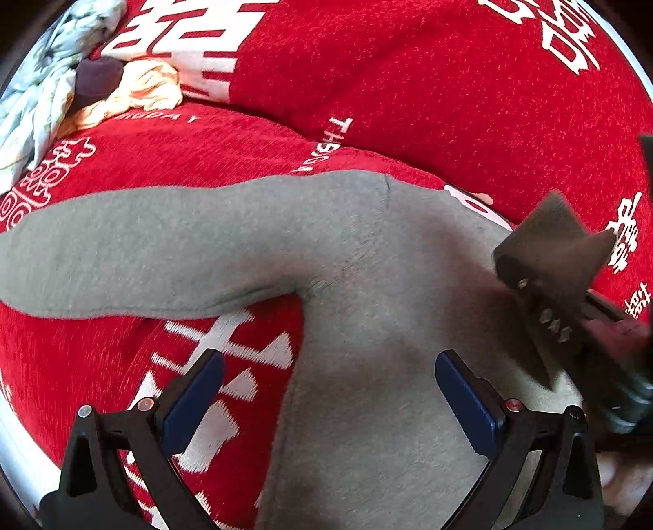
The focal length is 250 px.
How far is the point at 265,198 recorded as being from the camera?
0.198m

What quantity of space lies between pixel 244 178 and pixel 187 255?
121mm

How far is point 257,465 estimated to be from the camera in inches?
4.08

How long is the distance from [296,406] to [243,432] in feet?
0.116

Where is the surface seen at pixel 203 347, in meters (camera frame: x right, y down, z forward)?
(-0.077, 0.042, 0.137)

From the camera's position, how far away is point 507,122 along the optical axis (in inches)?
8.58

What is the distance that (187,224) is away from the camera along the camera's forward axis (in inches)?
6.52

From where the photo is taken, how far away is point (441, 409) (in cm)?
12.8

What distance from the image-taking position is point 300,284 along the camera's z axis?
0.152 m

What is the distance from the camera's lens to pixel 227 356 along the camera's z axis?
0.443 ft

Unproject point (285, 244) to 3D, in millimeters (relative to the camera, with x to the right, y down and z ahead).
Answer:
(-29, -23, 169)

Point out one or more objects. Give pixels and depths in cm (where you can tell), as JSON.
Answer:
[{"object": "grey sweater", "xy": [367, 285], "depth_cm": 15.8}, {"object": "cuff", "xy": [547, 241]}]

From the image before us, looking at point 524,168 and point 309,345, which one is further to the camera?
point 524,168

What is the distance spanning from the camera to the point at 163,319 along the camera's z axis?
5.66 inches

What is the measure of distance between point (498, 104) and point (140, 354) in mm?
443

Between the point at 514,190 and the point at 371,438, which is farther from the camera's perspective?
the point at 514,190

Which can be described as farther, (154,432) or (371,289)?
(371,289)

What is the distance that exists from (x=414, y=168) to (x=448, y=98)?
4.47 inches
